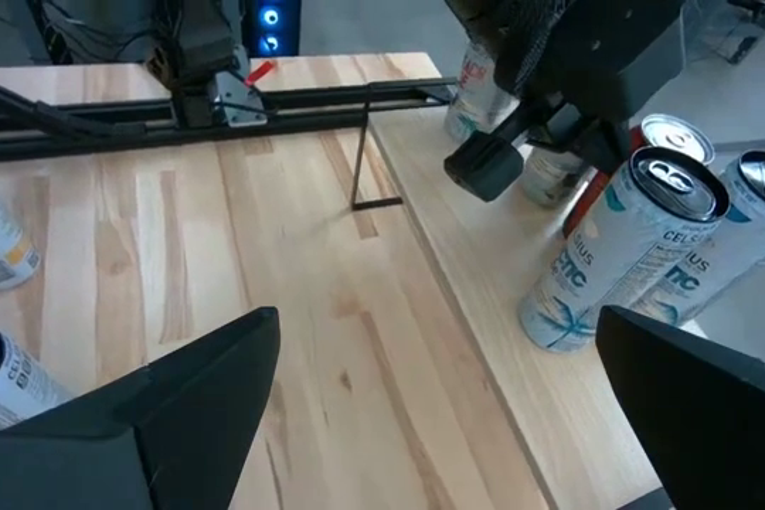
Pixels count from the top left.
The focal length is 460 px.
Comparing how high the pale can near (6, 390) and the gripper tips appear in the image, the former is lower.
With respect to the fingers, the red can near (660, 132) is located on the right.
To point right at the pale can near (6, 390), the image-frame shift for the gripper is down.
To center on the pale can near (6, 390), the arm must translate left.
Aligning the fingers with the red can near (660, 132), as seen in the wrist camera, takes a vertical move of 21 mm up.
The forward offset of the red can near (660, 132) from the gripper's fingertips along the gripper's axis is 242 mm.
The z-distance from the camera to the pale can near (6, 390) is 270 mm.
